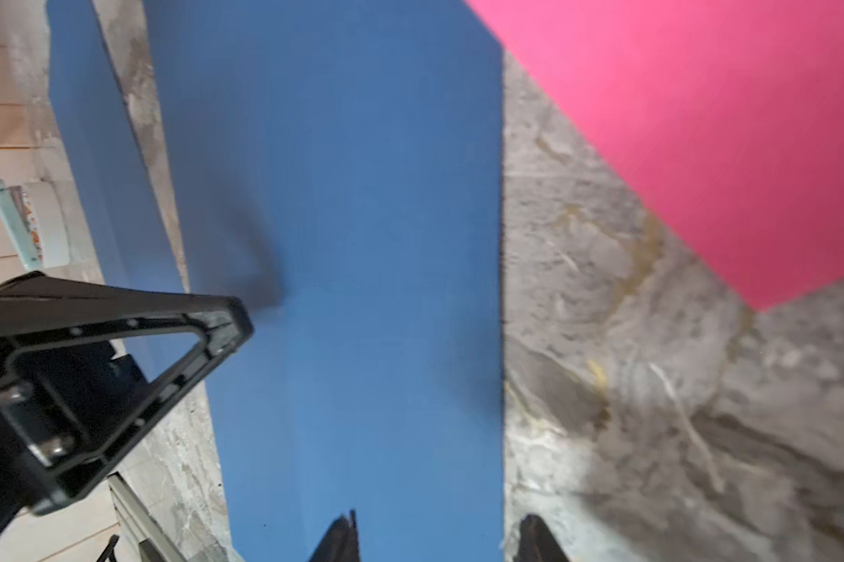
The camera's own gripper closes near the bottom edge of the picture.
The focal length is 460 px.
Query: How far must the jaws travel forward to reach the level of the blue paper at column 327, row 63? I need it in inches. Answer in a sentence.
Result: The remaining forward travel before the fingers are even with the blue paper at column 327, row 63 is 3.2 inches.
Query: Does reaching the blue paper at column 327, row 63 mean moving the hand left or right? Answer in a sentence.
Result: From the hand's current position, the blue paper at column 327, row 63 is to the left.
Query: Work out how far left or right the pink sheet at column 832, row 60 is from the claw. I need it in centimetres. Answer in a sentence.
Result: The side offset from the fingertips to the pink sheet at column 832, row 60 works out to 5.1 centimetres to the right.
